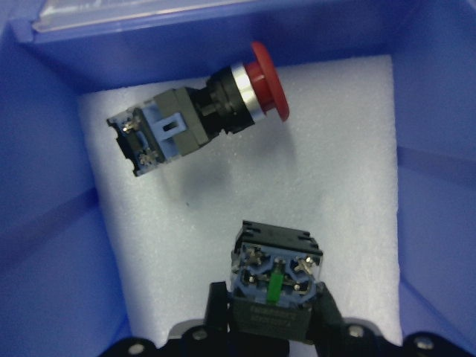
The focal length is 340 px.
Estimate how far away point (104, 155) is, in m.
0.189
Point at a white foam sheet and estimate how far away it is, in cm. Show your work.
Pixel: (316, 172)
Edges: (103, 213), (397, 199)
Apparent span = sqrt((397 - 103)**2 + (213 - 199)**2) = 294 px
Physical span ~ 16.9 cm
Depth = focal length * physical span / apparent span = 340 * 16.9 / 294 = 19.5 cm
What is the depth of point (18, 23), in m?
0.142
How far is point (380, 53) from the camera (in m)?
0.186
